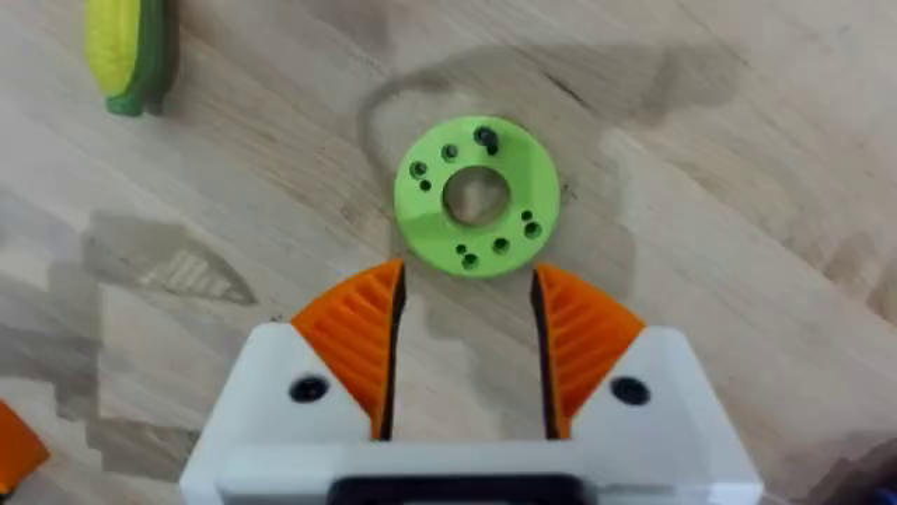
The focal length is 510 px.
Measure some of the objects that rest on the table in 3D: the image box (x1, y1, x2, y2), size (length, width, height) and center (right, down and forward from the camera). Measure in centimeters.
1. green plastic ring: [394, 116, 561, 278], [8.7, 8.4, 2.1], [1.6, -3.1, 28.2] cm

